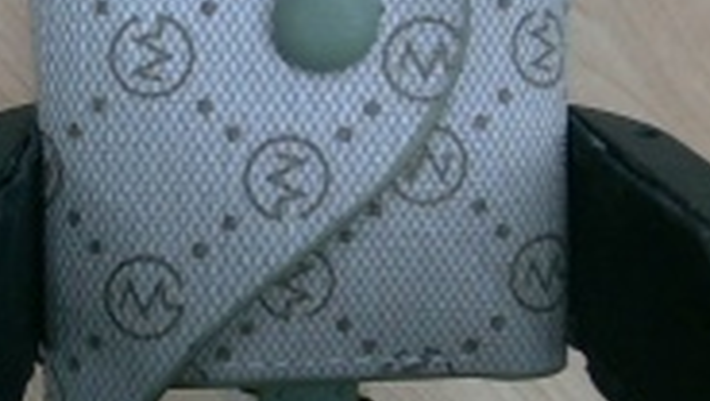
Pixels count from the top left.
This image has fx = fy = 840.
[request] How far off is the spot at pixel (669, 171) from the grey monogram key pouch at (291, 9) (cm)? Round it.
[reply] 4
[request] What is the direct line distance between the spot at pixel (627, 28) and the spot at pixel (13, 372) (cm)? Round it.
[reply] 18
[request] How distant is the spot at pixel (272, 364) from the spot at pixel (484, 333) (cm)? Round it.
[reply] 2
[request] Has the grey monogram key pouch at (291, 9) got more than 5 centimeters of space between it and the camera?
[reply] yes
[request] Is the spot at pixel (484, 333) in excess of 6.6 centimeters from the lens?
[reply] yes
